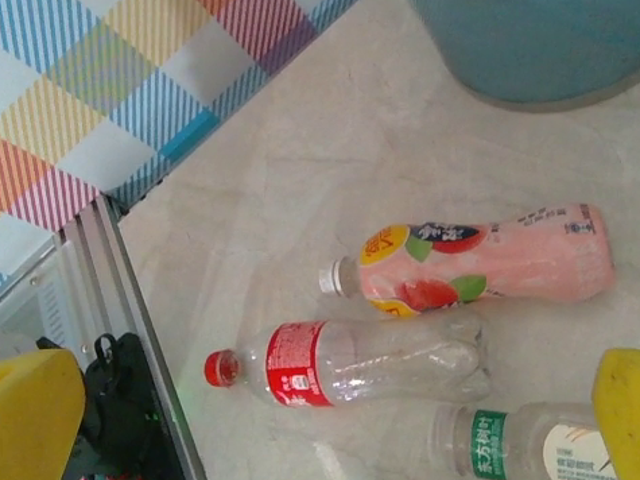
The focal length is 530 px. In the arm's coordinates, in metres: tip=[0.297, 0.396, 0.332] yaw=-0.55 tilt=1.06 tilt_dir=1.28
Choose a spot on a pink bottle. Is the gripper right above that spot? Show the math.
Pink bottle: pixel (549, 254)
Going straight down, the gripper lands at: (536, 458)
Offset right in the picture: about 0.030 m
Offset up in the picture: about 0.115 m
Picture right, in the arm's axes = (cos(yaw), sin(yaw)) = (cos(-0.55), sin(-0.55)) = (0.853, -0.523)
Picture up, in the arm's axes = (-sin(yaw), cos(yaw)) = (0.523, 0.853)
Move = offset right * picture right + offset up * picture up = 0.030 * (0.853, -0.523) + 0.115 * (0.523, 0.853) = (0.086, 0.082) m
New position = tip + move = (0.297, 0.396) + (0.086, 0.082) = (0.383, 0.478) m
Length of the move = sqrt(0.086^2 + 0.082^2) = 0.119 m
Lined up (within 0.02 m)? 0.119 >= 0.02, so no
